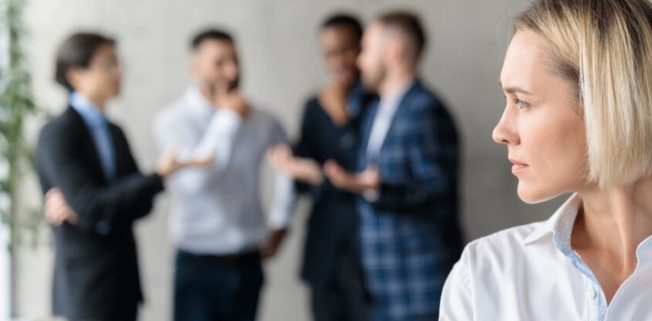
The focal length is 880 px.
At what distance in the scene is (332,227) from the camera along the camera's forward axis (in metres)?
3.85

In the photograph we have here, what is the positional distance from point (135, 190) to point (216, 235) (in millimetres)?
615

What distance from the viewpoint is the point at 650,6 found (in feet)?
4.44

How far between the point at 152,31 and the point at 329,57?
930 millimetres

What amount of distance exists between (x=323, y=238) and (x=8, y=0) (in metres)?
1.66

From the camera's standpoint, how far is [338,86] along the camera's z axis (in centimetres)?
409

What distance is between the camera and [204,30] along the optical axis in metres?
4.22

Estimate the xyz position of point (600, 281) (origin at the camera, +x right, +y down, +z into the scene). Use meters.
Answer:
(0.44, 0.19, 1.42)

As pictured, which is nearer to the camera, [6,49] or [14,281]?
[6,49]

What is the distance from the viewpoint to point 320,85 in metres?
4.41

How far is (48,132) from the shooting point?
122 inches

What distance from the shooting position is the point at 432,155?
338 cm

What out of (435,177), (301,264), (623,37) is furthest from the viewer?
(301,264)

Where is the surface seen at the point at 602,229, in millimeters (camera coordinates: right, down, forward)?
(463, 115, 1474)

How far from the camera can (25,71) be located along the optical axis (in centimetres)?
384

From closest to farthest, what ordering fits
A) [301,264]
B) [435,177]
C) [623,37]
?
1. [623,37]
2. [435,177]
3. [301,264]

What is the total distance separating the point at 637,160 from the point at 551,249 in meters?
0.21

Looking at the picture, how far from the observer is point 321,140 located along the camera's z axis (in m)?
3.99

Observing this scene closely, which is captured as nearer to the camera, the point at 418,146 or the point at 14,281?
the point at 418,146

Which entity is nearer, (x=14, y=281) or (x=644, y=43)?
(x=644, y=43)

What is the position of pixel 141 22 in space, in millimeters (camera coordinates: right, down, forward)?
(-912, -686, 4370)

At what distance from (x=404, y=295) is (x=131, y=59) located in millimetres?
1908

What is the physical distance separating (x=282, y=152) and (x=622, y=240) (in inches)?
90.8
